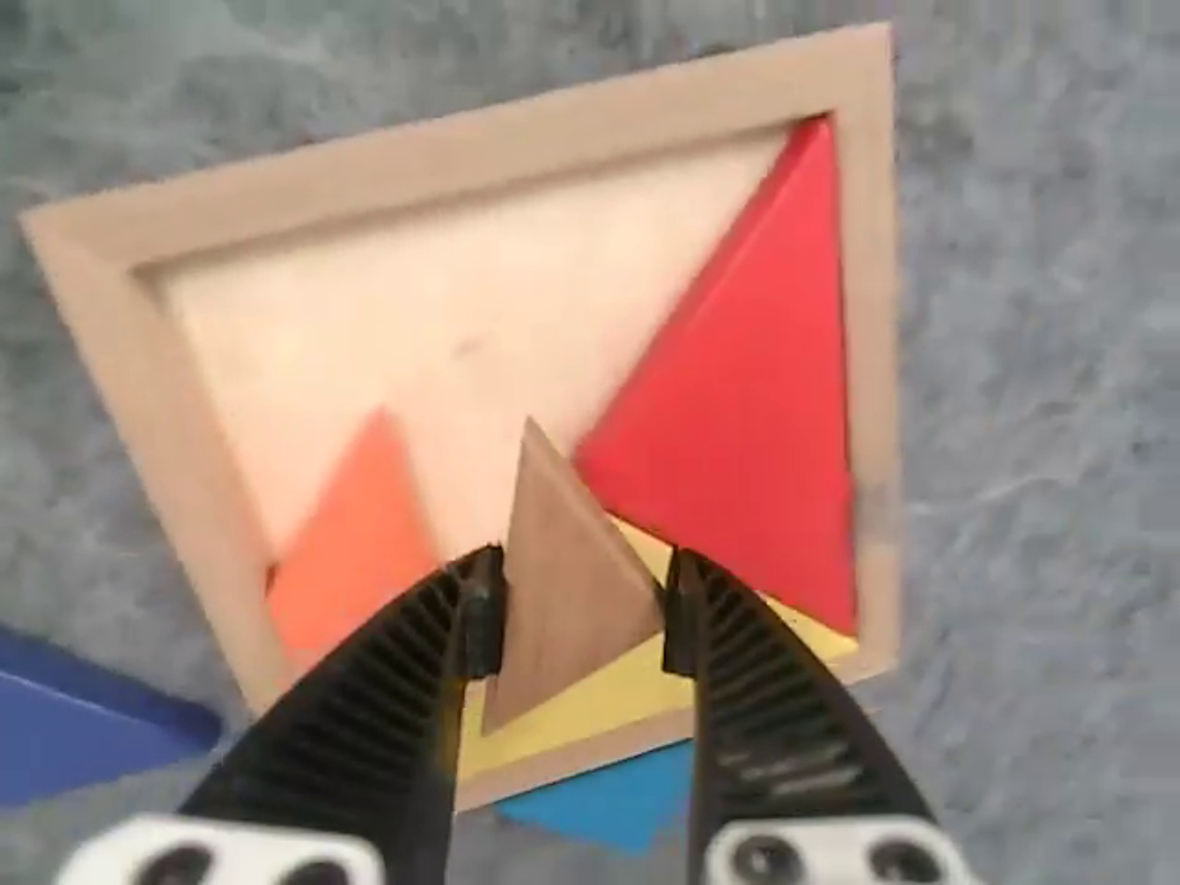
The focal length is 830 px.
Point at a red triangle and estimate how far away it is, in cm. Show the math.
Position in the image: (738, 406)
Opposite edges: (620, 387), (845, 376)
Size in the image = √((845 − 620)² + (387 − 376)²) = 225 px
Actual size ≈ 3.9 cm
Distance from the camera = focal length × actual size ÷ size in the image = 830 × 3.9 ÷ 225 = 14.4 cm
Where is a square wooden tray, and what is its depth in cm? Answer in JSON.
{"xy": [111, 351], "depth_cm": 11.3}
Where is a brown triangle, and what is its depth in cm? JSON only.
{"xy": [559, 618], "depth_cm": 12.3}
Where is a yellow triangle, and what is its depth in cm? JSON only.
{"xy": [600, 710], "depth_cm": 15.7}
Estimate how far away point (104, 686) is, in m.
0.137
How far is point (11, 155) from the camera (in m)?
0.109
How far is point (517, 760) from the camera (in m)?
0.157
